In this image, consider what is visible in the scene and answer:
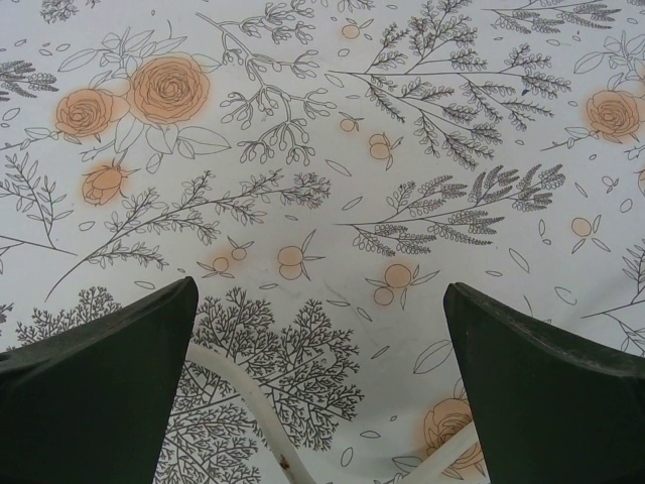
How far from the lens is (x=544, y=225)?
0.596ft

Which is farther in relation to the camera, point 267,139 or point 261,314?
point 267,139

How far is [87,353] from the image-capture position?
0.082 m

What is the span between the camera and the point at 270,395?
0.160m

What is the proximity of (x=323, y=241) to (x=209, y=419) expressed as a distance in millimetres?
87

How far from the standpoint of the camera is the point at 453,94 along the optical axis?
198 mm

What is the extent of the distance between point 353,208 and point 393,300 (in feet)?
0.148

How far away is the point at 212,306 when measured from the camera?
0.168 m

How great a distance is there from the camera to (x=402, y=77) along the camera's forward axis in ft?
0.656

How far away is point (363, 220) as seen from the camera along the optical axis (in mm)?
180

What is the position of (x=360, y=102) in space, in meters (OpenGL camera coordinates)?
(0.018, 0.068, -0.195)

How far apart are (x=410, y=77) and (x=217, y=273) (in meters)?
0.135

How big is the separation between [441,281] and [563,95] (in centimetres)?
11.9

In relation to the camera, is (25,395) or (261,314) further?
(261,314)

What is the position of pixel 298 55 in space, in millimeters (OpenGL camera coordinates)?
(-13, 94, -201)

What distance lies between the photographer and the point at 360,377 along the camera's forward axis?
0.533ft

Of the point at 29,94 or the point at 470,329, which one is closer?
the point at 470,329
